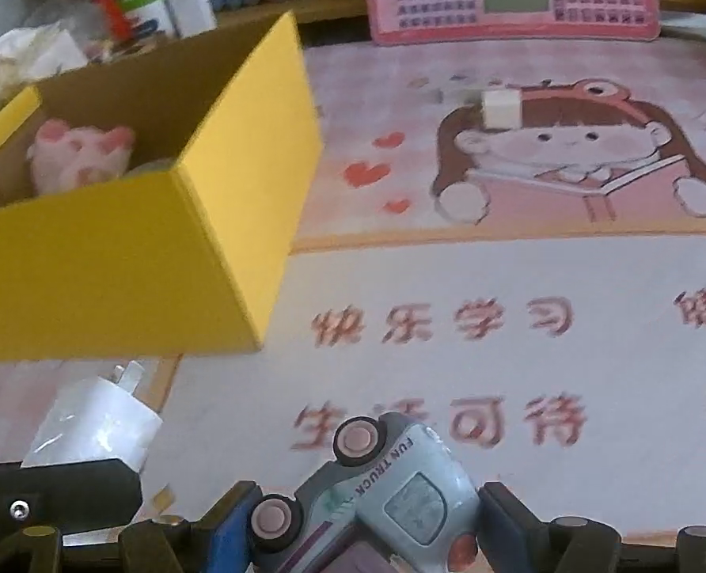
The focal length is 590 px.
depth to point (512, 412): 26 cm
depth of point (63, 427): 16 cm
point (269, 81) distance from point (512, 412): 24 cm
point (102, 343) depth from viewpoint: 33 cm
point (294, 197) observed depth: 39 cm
